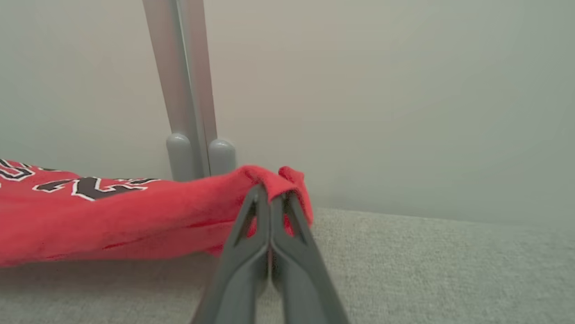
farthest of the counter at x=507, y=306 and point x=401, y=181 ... Point x=401, y=181
